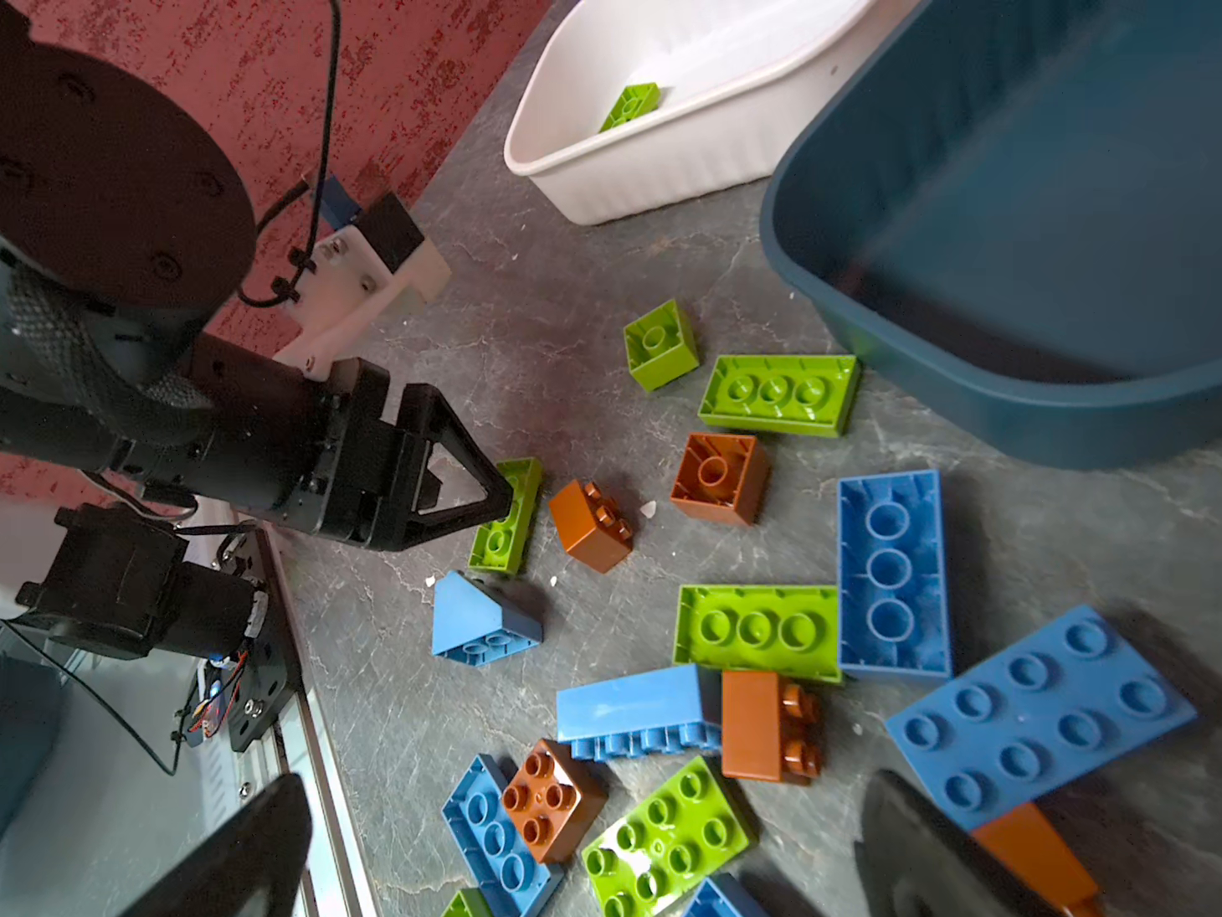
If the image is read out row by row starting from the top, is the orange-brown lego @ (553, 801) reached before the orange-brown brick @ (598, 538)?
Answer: no
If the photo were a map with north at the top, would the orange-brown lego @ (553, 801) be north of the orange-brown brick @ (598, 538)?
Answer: no
